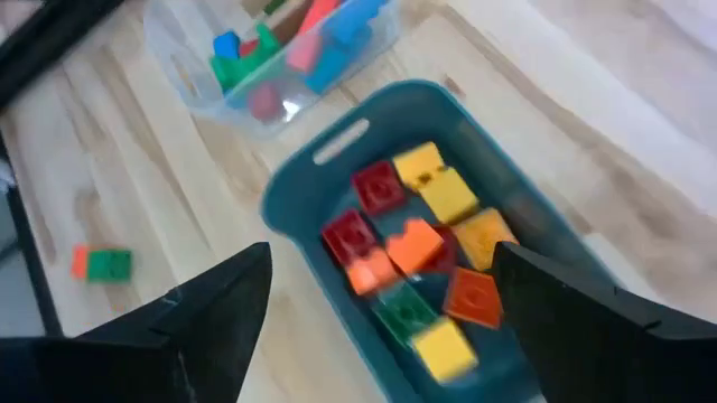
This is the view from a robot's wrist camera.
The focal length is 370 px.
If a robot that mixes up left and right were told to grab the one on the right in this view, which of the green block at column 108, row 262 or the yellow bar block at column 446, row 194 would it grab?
the green block

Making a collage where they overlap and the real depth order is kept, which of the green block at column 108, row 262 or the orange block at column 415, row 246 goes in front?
the orange block

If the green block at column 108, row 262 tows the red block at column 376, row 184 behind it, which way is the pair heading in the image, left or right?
left

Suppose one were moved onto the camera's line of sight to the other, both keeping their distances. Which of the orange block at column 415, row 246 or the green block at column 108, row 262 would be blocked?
the green block

